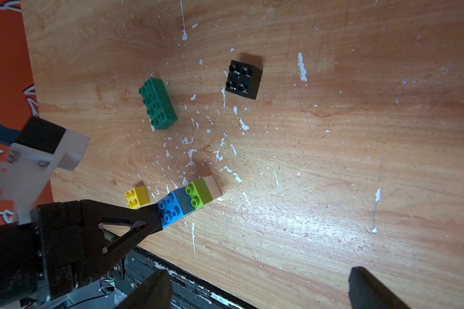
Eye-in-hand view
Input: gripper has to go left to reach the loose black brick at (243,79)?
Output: Yes.
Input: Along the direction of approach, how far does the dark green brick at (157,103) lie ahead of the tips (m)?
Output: 0.225 m from the fingertips.
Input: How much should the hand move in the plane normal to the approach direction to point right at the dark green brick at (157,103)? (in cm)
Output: To center the dark green brick at (157,103) on the tool axis, the gripper moves 14.8 cm to the left and 3.7 cm up.
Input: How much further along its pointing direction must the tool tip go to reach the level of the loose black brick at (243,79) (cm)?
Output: 16.9 cm along the approach axis.
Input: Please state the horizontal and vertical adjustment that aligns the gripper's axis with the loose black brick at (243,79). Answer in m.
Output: Go 0.020 m to the left and 0.071 m up.
